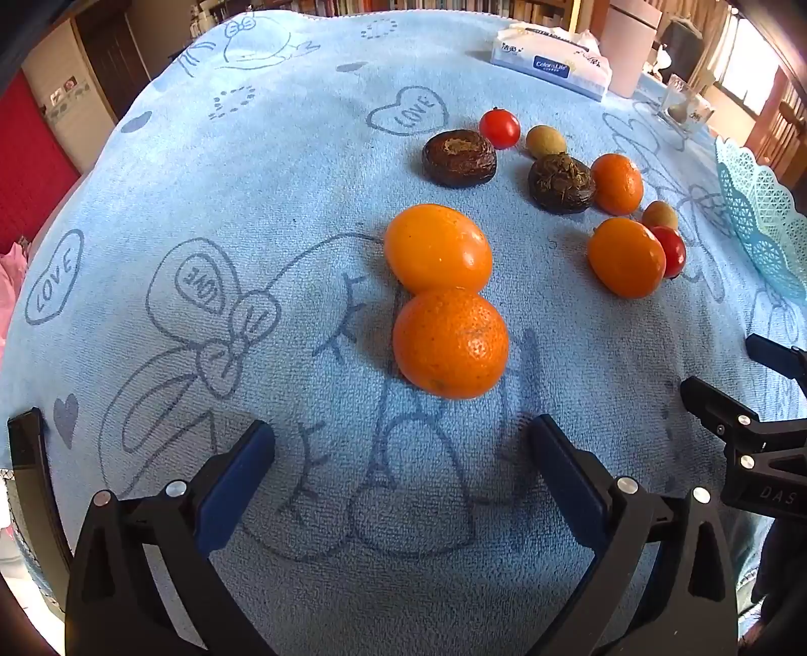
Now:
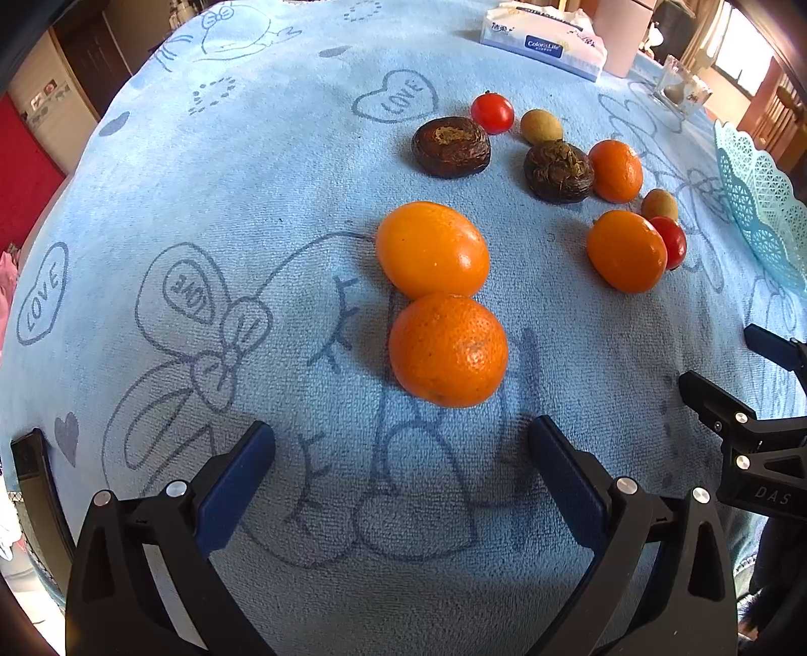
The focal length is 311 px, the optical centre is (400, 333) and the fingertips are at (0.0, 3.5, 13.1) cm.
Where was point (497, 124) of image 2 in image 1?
[504, 138]
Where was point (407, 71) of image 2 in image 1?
[419, 88]
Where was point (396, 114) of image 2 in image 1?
[408, 127]
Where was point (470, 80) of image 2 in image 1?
[479, 98]
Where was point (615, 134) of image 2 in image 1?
[618, 150]
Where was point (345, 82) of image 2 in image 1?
[360, 96]
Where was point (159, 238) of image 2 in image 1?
[174, 232]
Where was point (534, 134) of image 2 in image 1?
[539, 149]
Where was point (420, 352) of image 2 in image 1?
[422, 337]
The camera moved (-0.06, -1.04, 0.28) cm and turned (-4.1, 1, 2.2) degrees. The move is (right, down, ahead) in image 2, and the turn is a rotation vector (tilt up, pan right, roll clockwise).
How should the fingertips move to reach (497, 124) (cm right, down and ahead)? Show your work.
Match in image 1: (504, 138)
Lens distortion: too large to triangulate
Depth by eye: about 14.5 cm
Right of the camera: about 5.6 cm
Down from the camera: about -12.2 cm
Offset = (right, down, depth) - fingertips = (5.6, -12.2, 14.5) - (0.0, 3.5, 13.1) = (5.6, -15.7, 1.4) cm
Between the fingers? no
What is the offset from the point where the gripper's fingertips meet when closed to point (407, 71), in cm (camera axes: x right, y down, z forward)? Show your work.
Match in image 1: (419, 88)
Lens distortion: too large to triangulate
Depth by eye: about 17.9 cm
Right of the camera: about 0.5 cm
Down from the camera: about -20.4 cm
Offset = (right, down, depth) - fingertips = (0.5, -20.4, 17.9) - (0.0, 3.5, 13.1) = (0.5, -23.9, 4.8) cm
Between the fingers? no
